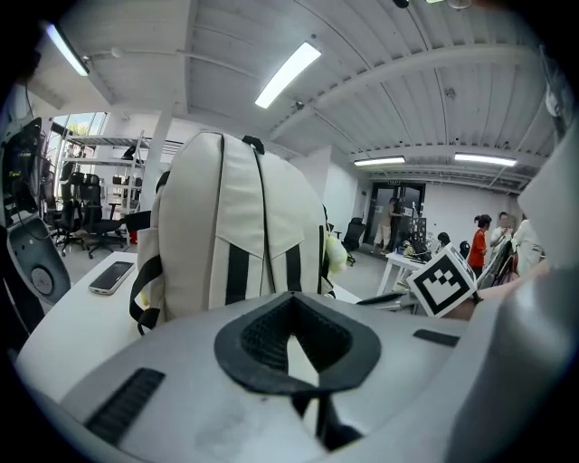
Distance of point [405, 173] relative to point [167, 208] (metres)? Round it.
5.40 metres or so.

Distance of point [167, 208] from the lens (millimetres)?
Estimated at 140 millimetres.

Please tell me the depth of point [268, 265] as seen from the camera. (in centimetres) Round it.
Somewhere near 19 centimetres.

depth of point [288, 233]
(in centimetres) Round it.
Estimated at 21 centimetres.

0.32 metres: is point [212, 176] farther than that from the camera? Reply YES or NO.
NO

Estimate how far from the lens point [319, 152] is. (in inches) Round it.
Approximately 134 inches.

